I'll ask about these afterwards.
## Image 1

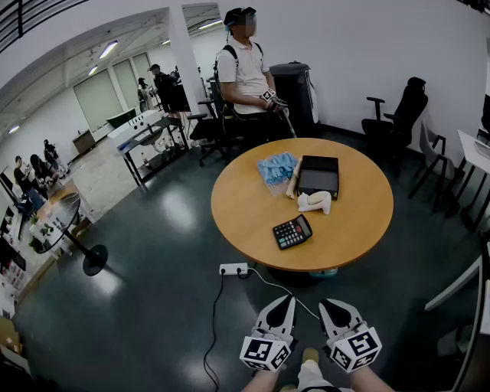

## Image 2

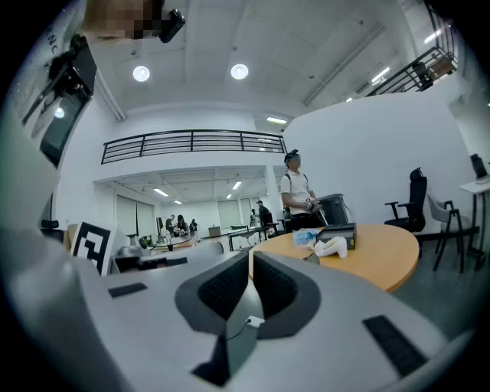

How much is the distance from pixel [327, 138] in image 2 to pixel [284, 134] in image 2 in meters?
My estimate is 1.82m.

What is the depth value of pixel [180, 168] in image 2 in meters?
The depth is 2.65m.

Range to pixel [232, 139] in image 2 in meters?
It's 3.41m away.

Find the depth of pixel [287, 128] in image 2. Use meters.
About 3.51m.

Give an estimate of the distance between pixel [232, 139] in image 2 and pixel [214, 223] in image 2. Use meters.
Around 4.16m.

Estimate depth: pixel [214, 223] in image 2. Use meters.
Approximately 5.77m.

